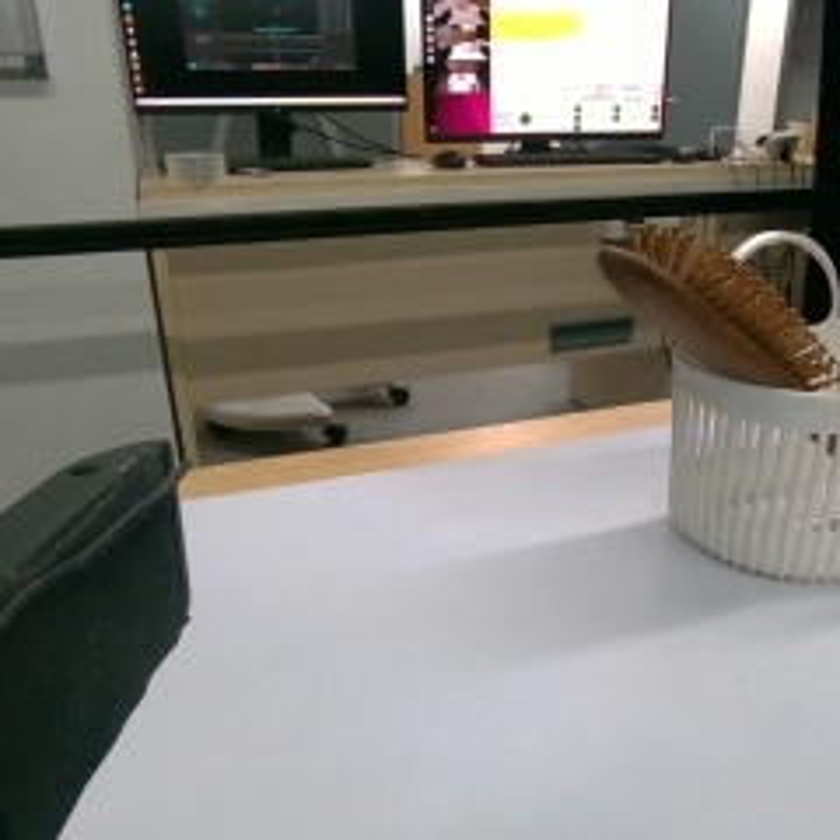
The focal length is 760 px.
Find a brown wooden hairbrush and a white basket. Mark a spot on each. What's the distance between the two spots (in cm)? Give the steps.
Brown wooden hairbrush: at (733, 323), depth: about 33.3 cm
White basket: at (799, 467), depth: about 35.0 cm
Offset in the image plane: about 7.4 cm
Depth offset = 35.0 - 33.3 = 1.7 cm
Straight-line distance = sqrt(offset in the image plane^2 + depth offset^2) = sqrt(7.4^2 + 1.7^2) = 7.6 cm
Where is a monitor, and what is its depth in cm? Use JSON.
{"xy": [547, 68], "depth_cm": 181.5}
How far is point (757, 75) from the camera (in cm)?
495.0
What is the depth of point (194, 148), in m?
2.086
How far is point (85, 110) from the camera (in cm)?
123.4
